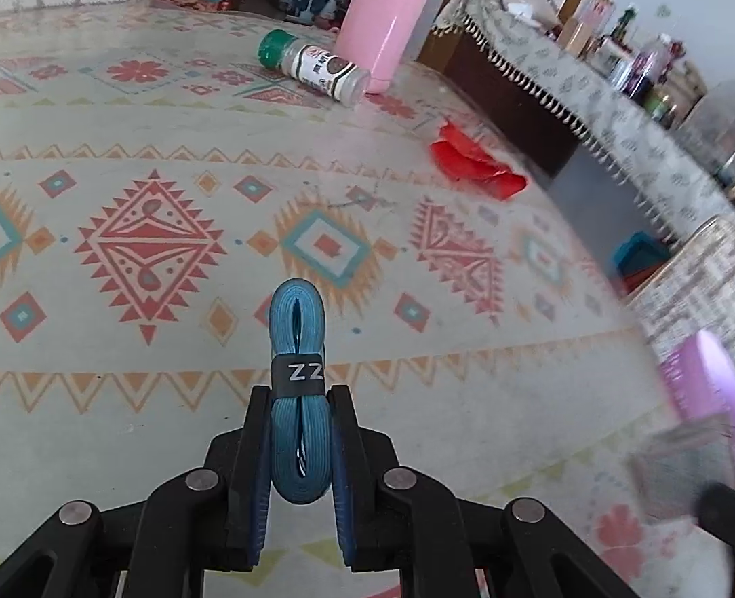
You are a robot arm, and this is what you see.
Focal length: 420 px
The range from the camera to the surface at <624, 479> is 20.7 cm.
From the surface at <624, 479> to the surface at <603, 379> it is 7.3 cm.
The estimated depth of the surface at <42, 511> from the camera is 9.3 cm.
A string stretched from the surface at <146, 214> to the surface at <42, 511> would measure 15.1 cm.
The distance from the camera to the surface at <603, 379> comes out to 25.5 cm.
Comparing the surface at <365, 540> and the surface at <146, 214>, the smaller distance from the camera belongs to the surface at <365, 540>.
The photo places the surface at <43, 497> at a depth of 9.6 cm.
